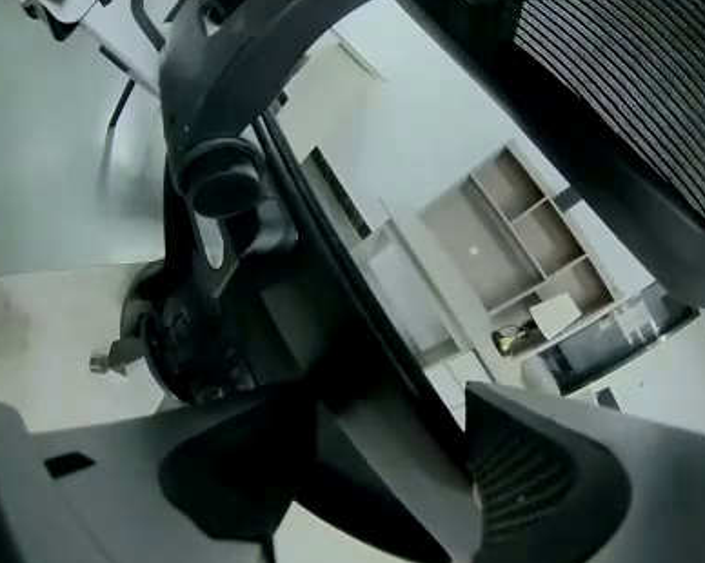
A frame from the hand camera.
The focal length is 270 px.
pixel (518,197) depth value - 1.09 m
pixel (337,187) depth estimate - 1.68 m
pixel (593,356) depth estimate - 3.11 m
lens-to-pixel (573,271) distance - 1.00 m
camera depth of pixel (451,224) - 1.33 m
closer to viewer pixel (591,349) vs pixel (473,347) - pixel (473,347)
